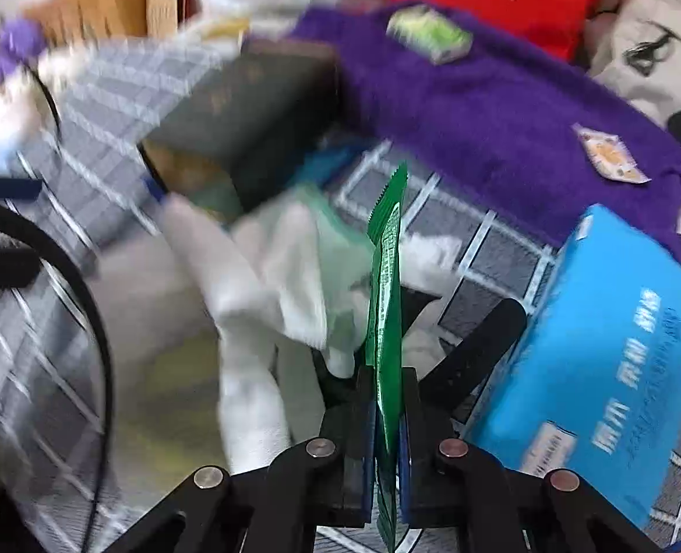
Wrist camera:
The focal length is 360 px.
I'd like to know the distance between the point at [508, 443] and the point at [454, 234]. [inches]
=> They're about 5.2 inches apart.
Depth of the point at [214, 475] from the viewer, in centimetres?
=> The depth is 6.7 centimetres.
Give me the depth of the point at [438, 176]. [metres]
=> I'd say 0.224 metres.
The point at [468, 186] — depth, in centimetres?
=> Estimated at 21.3 centimetres.
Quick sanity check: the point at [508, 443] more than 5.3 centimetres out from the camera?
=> Yep
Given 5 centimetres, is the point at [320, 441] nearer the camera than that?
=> Nope
